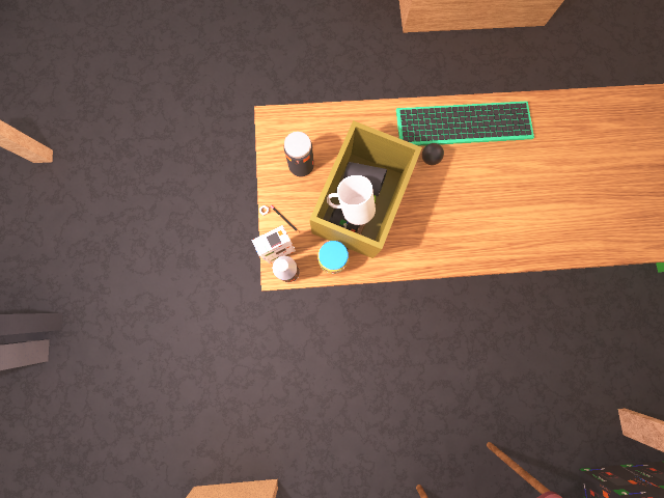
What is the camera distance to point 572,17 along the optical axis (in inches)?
78.17

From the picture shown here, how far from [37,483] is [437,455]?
180.1 cm

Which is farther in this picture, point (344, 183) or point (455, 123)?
point (455, 123)

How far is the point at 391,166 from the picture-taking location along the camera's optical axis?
105.8cm

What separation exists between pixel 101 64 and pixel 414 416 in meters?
2.457

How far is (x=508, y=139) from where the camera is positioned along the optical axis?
1.098 m

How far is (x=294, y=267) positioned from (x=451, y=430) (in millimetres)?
1252

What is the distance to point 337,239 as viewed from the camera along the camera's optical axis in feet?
3.172

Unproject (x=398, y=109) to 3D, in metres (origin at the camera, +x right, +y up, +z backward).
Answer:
(0.216, 0.451, -1.103)

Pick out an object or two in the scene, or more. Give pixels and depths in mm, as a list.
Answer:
- ball (433, 154): 1027 mm
- keyboard (465, 123): 1096 mm
- bottle (285, 269): 849 mm
- mug (354, 195): 973 mm

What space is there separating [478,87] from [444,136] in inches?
42.21

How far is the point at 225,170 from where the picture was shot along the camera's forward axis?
1786 millimetres

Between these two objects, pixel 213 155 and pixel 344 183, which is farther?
pixel 213 155

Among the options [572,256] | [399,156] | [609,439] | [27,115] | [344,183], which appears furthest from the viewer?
[27,115]

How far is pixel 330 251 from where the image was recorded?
0.935 meters

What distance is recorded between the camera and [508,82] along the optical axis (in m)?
1.906

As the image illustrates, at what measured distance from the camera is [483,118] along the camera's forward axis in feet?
3.611

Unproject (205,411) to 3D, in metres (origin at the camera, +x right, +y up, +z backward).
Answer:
(-0.586, -0.755, -1.588)
